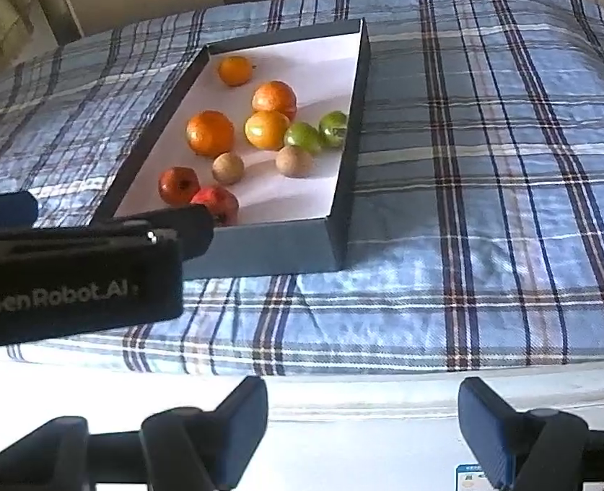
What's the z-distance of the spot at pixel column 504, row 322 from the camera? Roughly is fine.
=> 0.26 meters
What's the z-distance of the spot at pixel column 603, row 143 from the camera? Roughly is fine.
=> 0.35 meters
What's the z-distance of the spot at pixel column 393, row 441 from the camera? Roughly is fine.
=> 0.35 meters
